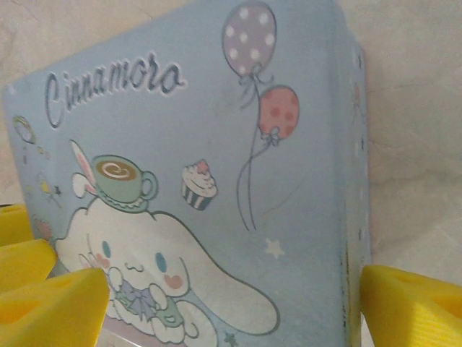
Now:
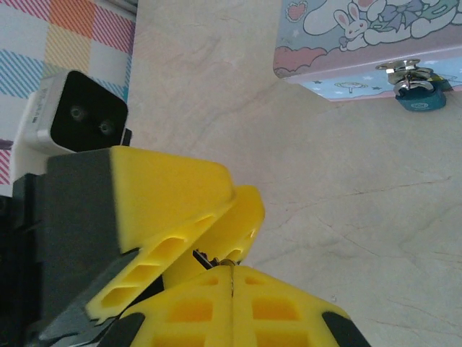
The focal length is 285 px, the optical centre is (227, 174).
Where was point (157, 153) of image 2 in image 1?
moved
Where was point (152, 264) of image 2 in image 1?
moved
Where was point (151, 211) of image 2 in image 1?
out of view
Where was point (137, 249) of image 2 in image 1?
moved
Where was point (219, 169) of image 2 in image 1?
moved
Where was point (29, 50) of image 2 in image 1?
out of view
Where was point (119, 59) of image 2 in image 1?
out of view
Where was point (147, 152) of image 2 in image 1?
moved
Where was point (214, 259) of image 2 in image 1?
out of view
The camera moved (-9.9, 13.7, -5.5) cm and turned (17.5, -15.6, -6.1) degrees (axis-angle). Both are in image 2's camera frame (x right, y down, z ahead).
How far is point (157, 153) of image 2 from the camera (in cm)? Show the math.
Same point in image 1: it moved, so can't triangulate
Depth ≈ 9.1 cm
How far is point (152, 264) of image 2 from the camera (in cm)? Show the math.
Same point in image 1: it moved, so can't triangulate
Depth ≈ 8.9 cm
